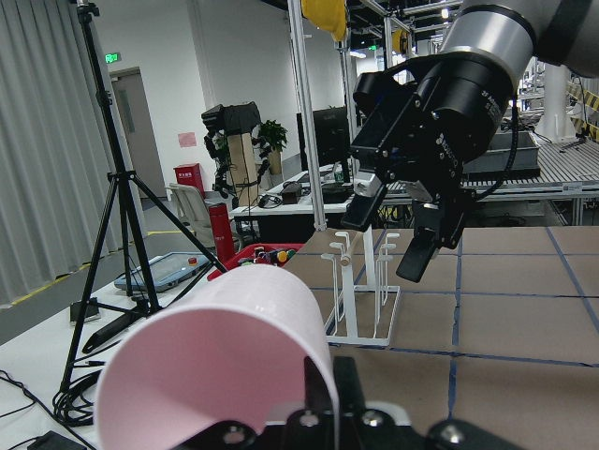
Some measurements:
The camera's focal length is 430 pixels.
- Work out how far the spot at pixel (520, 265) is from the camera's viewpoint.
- Close to 1058mm.
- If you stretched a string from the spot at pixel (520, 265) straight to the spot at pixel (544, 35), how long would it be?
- 805mm or so.
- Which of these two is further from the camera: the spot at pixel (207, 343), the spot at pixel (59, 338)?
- The spot at pixel (59, 338) is deeper.
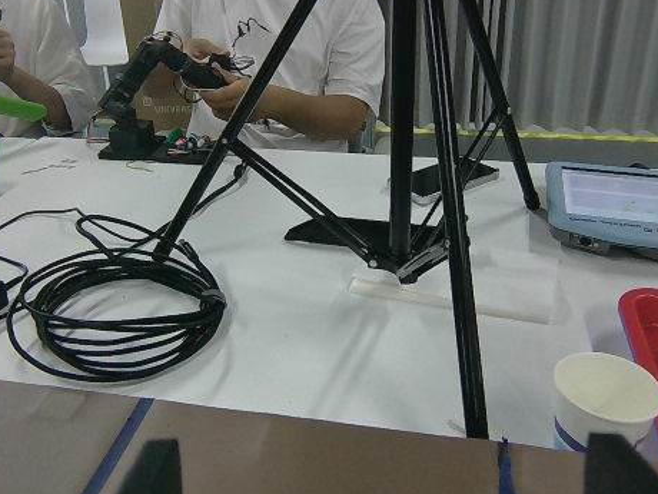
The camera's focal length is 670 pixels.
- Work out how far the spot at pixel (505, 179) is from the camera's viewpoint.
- Close to 981mm.
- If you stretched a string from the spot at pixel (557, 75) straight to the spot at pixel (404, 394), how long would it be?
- 2908mm or so.
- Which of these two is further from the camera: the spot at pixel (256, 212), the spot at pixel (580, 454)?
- The spot at pixel (256, 212) is deeper.
